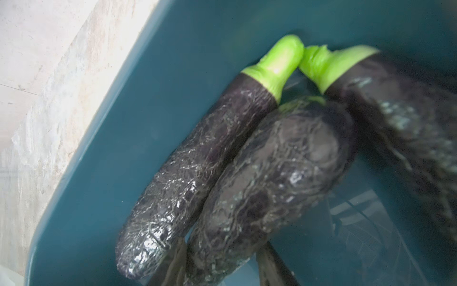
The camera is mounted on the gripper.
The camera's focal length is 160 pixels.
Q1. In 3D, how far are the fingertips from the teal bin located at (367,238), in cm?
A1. 7.8 cm

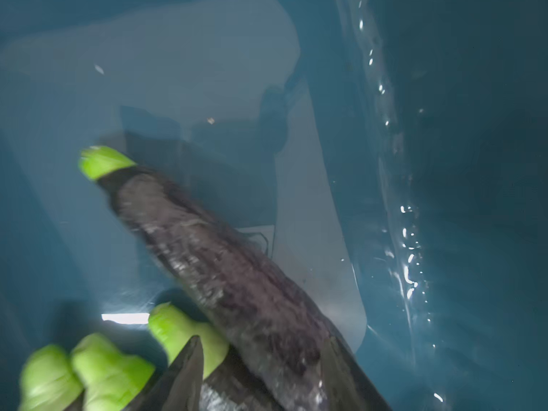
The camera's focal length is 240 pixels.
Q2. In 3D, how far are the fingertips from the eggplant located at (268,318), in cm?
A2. 1.0 cm

